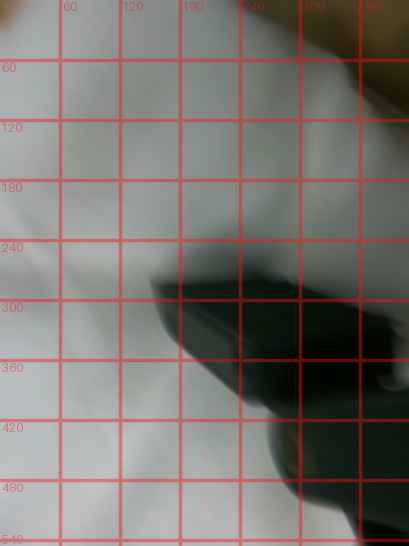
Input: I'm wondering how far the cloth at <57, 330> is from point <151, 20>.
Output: Around 7.1 cm.
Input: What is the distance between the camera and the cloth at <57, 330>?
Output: Around 11.8 cm.
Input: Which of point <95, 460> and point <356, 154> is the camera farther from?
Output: Point <95, 460>.
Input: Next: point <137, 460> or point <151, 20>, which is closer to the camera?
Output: Point <151, 20>.
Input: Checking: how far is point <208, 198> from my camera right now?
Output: Around 9.4 cm.
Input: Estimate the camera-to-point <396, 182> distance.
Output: Around 8.7 cm.
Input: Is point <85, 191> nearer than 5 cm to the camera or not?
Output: No.
